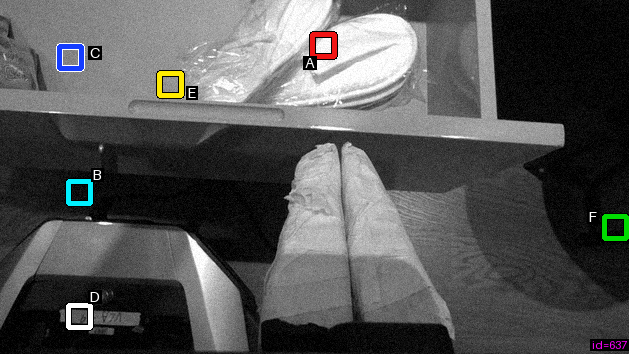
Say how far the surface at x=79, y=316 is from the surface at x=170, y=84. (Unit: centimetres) 40.8 centimetres.
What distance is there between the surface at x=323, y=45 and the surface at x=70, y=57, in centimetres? 37.6 centimetres.
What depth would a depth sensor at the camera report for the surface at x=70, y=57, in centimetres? 49.9 centimetres.
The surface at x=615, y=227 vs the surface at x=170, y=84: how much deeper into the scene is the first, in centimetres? 39.0 centimetres.
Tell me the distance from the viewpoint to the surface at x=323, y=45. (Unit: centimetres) 45.7 centimetres.
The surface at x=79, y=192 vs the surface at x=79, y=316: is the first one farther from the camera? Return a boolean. True
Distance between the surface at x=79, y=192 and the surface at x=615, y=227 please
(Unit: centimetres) 135.8 centimetres.
